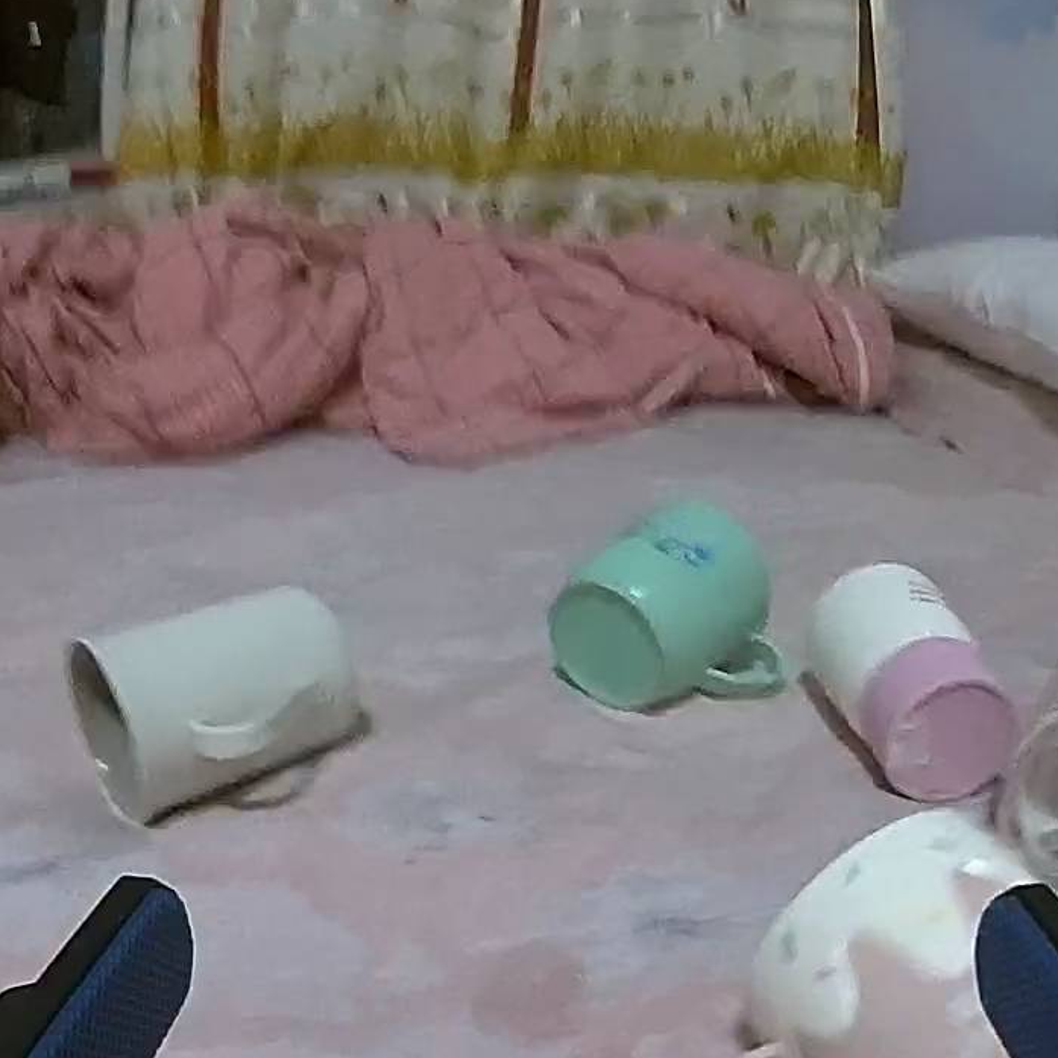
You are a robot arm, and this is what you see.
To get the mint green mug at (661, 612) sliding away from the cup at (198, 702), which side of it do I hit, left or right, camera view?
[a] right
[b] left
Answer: b
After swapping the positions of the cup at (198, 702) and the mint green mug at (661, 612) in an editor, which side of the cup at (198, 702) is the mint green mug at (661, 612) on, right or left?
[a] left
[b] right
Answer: a
